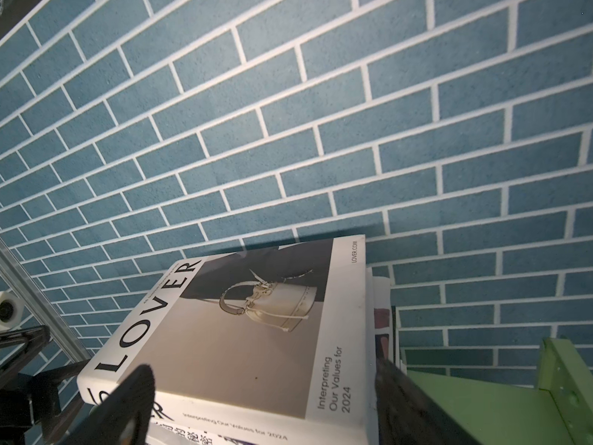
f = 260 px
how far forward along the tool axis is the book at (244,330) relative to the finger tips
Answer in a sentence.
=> The book at (244,330) lies ahead of the gripper tips, along the gripper axis, by 11.4 cm.
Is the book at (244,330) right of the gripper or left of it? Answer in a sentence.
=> The side of the gripper that the book at (244,330) is on is the left.
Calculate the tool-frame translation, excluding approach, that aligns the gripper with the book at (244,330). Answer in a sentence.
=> Aligning the claw with the book at (244,330) in the gripper's frame takes 1.2 cm to the left and 10.1 cm down.
